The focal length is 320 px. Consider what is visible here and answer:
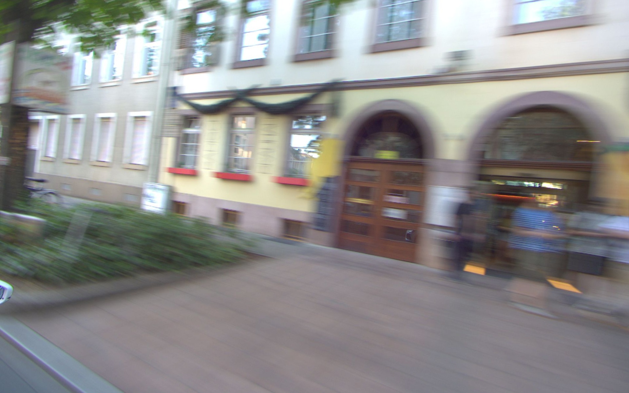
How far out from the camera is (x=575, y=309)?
5266mm

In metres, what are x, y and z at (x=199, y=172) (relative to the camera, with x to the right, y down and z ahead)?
(-4.09, -1.10, 11.34)

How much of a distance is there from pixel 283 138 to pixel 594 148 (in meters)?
7.92

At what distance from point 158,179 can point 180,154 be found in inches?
53.4

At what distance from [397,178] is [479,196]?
2.51 metres

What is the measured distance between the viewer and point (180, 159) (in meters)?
12.1

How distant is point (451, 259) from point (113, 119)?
14584 mm

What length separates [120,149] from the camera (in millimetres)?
13695

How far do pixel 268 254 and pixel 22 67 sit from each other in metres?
4.99

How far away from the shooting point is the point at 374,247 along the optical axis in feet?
27.5

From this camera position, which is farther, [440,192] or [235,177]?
[235,177]

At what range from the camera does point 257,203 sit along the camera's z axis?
1008cm

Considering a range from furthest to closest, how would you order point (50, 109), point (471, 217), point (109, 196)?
point (109, 196), point (471, 217), point (50, 109)

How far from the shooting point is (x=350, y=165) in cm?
891

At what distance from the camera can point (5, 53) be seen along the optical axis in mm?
4633

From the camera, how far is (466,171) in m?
7.24

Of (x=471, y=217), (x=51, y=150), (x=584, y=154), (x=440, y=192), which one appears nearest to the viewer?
(x=471, y=217)

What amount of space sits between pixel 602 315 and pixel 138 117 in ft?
49.6

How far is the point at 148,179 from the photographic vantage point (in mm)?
12673

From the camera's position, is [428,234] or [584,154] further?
[584,154]

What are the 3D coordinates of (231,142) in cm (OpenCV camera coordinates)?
(-283, -203, 1088)

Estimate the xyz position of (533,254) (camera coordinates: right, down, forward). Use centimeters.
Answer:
(327, 72, 487)

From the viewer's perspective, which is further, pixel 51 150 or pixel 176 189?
pixel 51 150
